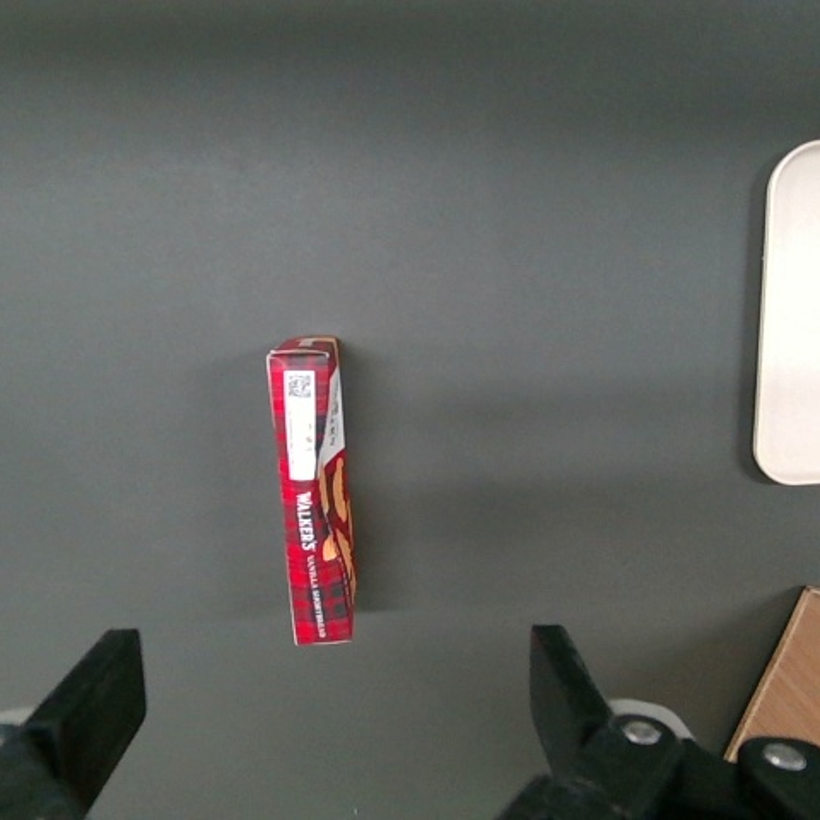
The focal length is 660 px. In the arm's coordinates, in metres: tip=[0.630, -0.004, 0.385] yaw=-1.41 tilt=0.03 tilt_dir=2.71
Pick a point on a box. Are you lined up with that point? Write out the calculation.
Box: pixel (311, 496)
Spot straight below the gripper: (371, 393)
Gap right in the picture: about -0.038 m
Gap up in the picture: about -0.052 m
Picture right, in the arm's axes = (cos(yaw), sin(yaw)) = (cos(-1.41), sin(-1.41)) = (0.160, -0.987)
Picture up, in the arm's axes = (-sin(yaw), cos(yaw)) = (0.987, 0.160)
Move = gap right * picture right + gap up * picture up = -0.038 * (0.160, -0.987) + (-0.052) * (0.987, 0.160) = (-0.057, 0.029) m
Target = tip + move = (0.630, -0.004) + (-0.057, 0.029) = (0.573, 0.025) m
Distance to move = sqrt((-0.057)^2 + 0.029^2) = 0.064 m
Lined up (within 0.02 m)? 0.064 >= 0.02, so no
